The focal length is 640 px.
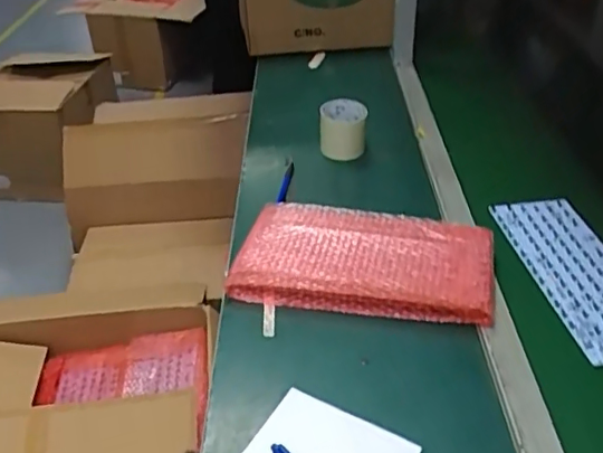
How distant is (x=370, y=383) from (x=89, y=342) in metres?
0.860

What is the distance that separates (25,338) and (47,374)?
0.122m

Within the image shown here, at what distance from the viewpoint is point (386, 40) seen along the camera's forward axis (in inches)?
56.16

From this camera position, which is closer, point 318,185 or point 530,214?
point 530,214

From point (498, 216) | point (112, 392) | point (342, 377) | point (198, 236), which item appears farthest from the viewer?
point (198, 236)

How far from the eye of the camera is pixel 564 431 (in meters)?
0.869

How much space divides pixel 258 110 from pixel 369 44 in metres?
0.321

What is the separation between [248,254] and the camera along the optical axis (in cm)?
80.0

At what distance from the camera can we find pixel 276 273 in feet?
2.538

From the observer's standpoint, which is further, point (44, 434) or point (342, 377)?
point (44, 434)

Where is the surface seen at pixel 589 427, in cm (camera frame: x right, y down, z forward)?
(39.0, 27.2, 86.3)

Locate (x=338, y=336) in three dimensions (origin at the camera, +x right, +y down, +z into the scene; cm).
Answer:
(4.3, 12.5, 73.0)

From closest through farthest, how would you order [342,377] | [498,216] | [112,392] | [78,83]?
[342,377], [498,216], [112,392], [78,83]

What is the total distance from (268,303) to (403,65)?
2.503 feet

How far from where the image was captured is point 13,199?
2.286 metres

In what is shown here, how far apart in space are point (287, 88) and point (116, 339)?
2.096 feet

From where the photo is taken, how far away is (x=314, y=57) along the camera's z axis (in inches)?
54.19

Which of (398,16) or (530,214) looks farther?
(398,16)

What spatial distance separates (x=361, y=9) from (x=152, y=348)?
0.852 meters

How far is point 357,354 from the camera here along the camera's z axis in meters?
0.702

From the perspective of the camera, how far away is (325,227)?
2.767 ft

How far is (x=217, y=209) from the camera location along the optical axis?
1.778m

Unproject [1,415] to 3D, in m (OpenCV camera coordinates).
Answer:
(-0.531, 0.334, 1.132)
